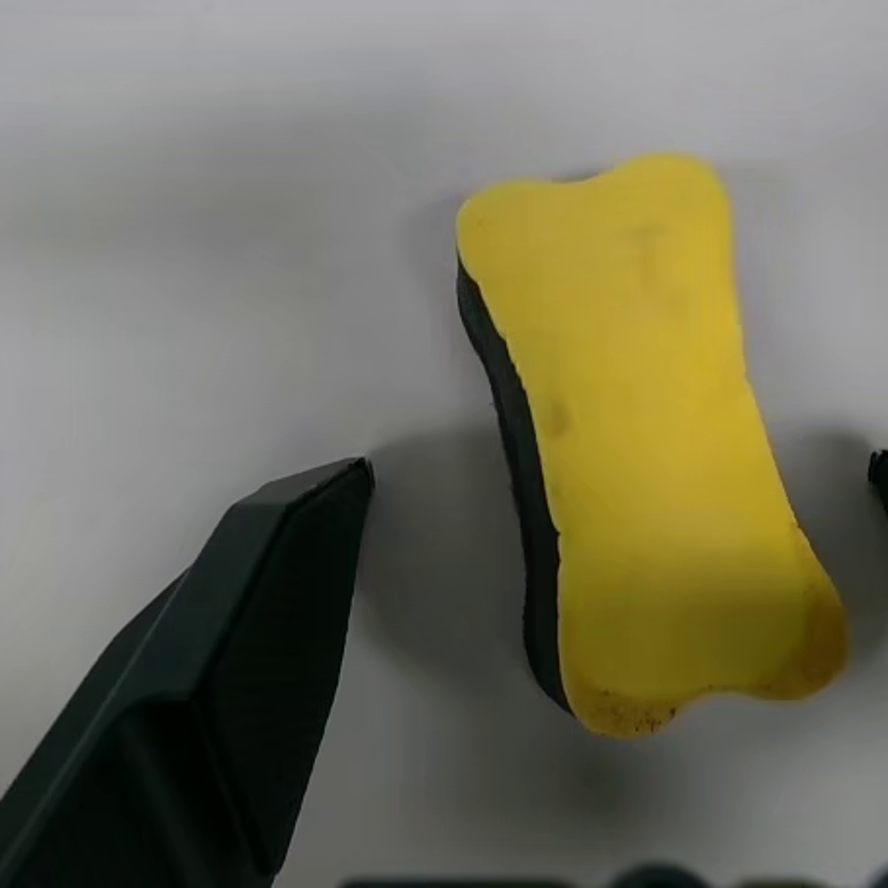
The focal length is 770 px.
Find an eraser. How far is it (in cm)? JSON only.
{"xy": [640, 441], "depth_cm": 9.3}
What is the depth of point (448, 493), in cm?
10.9
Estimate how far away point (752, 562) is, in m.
0.090
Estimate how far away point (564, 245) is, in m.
0.098
